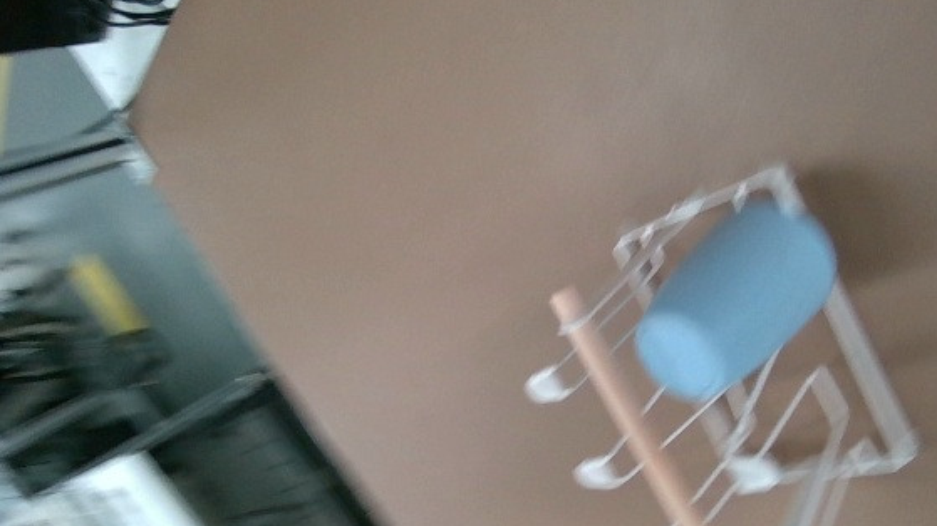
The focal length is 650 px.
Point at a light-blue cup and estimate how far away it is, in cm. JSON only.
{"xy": [755, 282], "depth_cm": 33.1}
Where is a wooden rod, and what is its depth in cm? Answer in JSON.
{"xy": [624, 407], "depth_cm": 34.6}
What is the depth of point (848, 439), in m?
0.48
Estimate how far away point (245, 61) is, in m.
0.64
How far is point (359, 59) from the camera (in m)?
0.56
